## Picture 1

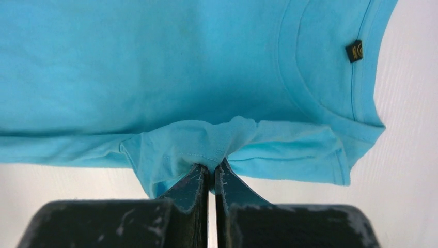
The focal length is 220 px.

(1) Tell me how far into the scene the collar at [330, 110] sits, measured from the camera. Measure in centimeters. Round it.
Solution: 23 centimetres
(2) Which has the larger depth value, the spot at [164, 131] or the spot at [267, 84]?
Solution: The spot at [267, 84]
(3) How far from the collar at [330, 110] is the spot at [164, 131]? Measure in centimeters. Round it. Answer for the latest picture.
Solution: 17 centimetres
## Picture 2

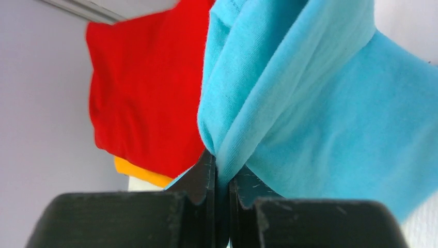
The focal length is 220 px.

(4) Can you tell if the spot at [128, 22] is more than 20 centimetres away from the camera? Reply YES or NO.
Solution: YES
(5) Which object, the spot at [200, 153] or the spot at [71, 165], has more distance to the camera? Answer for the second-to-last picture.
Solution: The spot at [71, 165]
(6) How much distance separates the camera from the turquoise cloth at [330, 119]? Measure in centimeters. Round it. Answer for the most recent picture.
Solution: 15 centimetres
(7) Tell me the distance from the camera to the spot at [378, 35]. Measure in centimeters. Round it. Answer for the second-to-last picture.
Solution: 20 centimetres
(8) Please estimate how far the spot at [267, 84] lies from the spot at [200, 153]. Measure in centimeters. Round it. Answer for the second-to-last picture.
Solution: 12 centimetres
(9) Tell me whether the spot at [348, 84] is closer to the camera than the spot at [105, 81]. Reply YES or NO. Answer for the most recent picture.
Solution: YES
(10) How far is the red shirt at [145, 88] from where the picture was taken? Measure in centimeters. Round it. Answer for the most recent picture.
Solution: 30 centimetres
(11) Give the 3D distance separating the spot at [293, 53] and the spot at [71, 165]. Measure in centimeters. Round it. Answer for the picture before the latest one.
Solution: 27 centimetres
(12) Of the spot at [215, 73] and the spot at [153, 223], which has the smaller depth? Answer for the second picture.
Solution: The spot at [153, 223]
